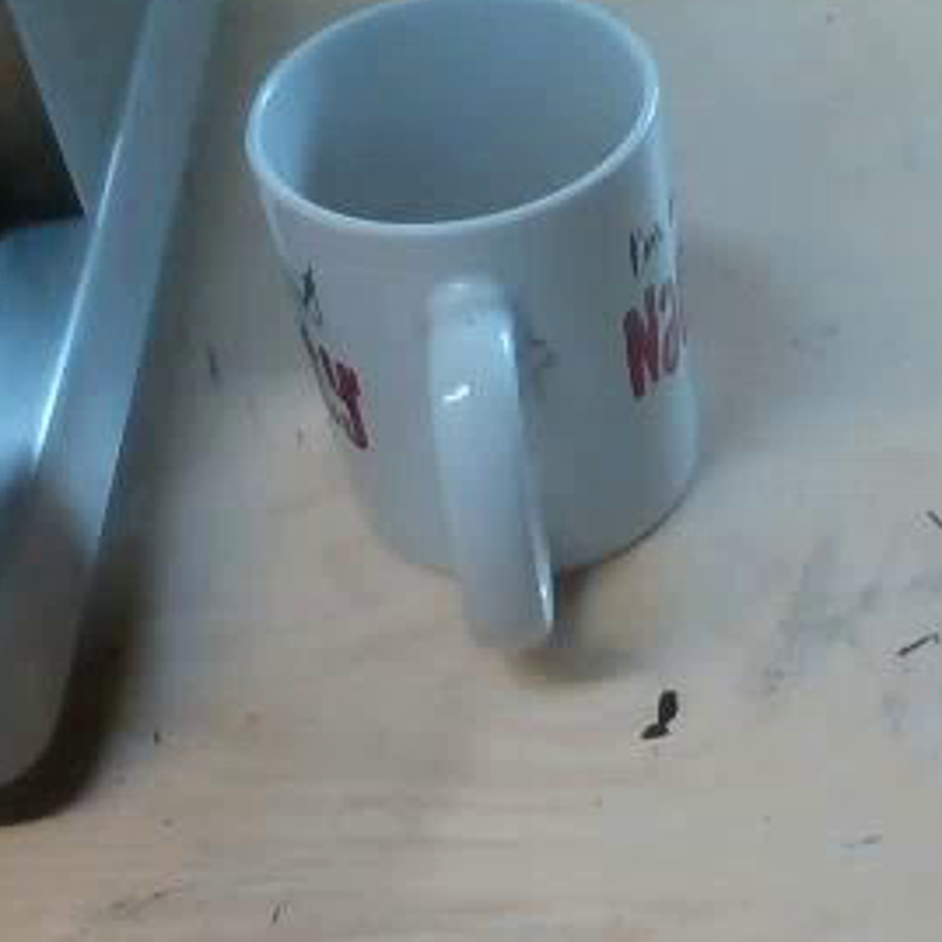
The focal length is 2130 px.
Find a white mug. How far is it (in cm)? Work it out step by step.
Location: (460, 148)
Edges: (315, 367), (674, 261)
Apparent span = sqrt((674 - 315)^2 + (367 - 261)^2) = 374 px
Real span ≈ 7.6 cm
Distance from the camera = focal length * real span / apparent span = 2130 * 7.6 / 374 = 43.3 cm
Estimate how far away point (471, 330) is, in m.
0.399
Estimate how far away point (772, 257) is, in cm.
53.7
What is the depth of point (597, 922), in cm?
40.8
